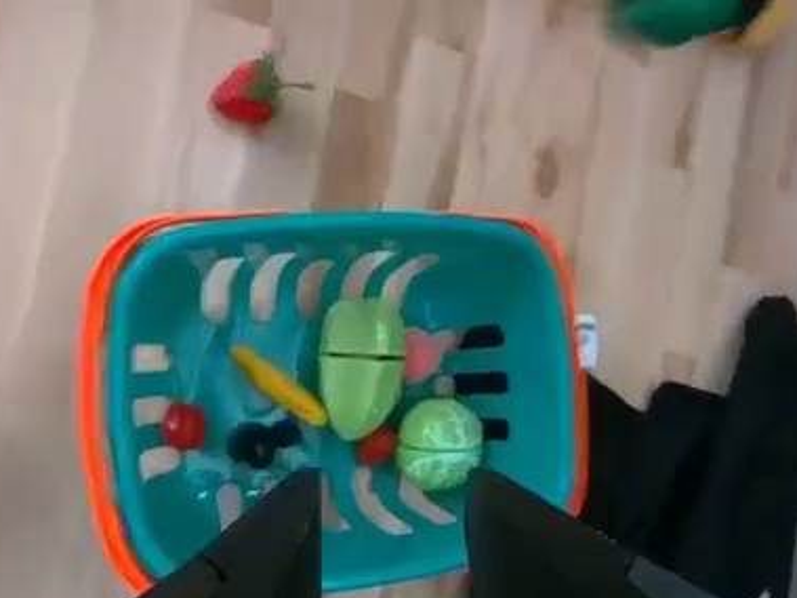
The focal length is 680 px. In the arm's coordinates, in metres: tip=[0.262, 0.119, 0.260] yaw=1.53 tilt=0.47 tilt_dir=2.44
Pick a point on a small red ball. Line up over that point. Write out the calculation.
Small red ball: pixel (181, 422)
Where the gripper would land: (212, 430)
Gap right in the image ≈ -0.017 m
Gap up in the image ≈ 0.004 m
Image right, in the arm's axes = (cos(yaw), sin(yaw)) = (cos(1.53), sin(1.53)) = (0.041, 0.999)
Image up, in the arm's axes = (-sin(yaw), cos(yaw)) = (-0.999, 0.041)
Move = gap right × image right + gap up × image up = -0.017 × (0.041, 0.999) + 0.004 × (-0.999, 0.041) = (-0.005, -0.017) m
New position = tip + move = (0.262, 0.119) + (-0.005, -0.017) = (0.257, 0.102) m
Distance to move = √((-0.005)² + (-0.017)²) = 0.018 m
Lined up to begin with (within 0.02 m)? 0.018 < 0.02, so yes
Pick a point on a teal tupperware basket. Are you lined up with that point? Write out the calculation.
Teal tupperware basket: pixel (209, 283)
Where the gripper would land: (212, 430)
Gap right in the image ≈ -0.002 m
Gap up in the image ≈ 0.080 m
Image right, in the arm's axes = (cos(yaw), sin(yaw)) = (cos(1.53), sin(1.53)) = (0.041, 0.999)
Image up, in the arm's axes = (-sin(yaw), cos(yaw)) = (-0.999, 0.041)
Move = gap right × image right + gap up × image up = -0.002 × (0.041, 0.999) + 0.080 × (-0.999, 0.041) = (-0.080, 0.001) m
New position = tip + move = (0.262, 0.119) + (-0.080, 0.001) = (0.182, 0.120) m
Distance to move = √((-0.080)² + 0.001²) = 0.080 m
Lined up (within 0.02 m)? 0.080 ≥ 0.02, so no
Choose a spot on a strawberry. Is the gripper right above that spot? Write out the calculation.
Strawberry: pixel (247, 93)
Where the gripper would land: (212, 430)
Gap right in the image ≈ 0.014 m
Gap up in the image ≈ 0.177 m
Image right, in the arm's axes = (cos(yaw), sin(yaw)) = (cos(1.53), sin(1.53)) = (0.041, 0.999)
Image up, in the arm's axes = (-sin(yaw), cos(yaw)) = (-0.999, 0.041)
Move = gap right × image right + gap up × image up = 0.014 × (0.041, 0.999) + 0.177 × (-0.999, 0.041) = (-0.176, 0.021) m
New position = tip + move = (0.262, 0.119) + (-0.176, 0.021) = (0.086, 0.140) m
Distance to move = √((-0.176)² + 0.021²) = 0.177 m
Lined up (within 0.02 m)? 0.177 ≥ 0.02, so no
